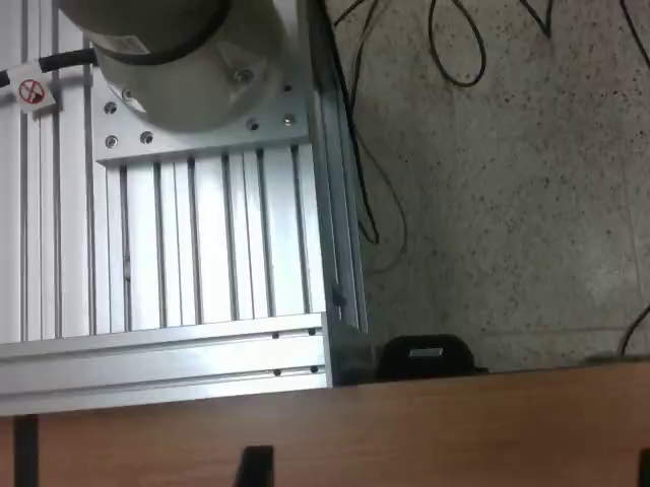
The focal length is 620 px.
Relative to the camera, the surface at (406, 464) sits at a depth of 52.5 cm.
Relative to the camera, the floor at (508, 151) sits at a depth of 126.2 cm.
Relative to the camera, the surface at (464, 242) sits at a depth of 124.3 cm.
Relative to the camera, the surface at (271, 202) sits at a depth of 50.8 cm.
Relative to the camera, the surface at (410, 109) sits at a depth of 130.3 cm.
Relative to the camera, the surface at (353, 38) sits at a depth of 134.5 cm.
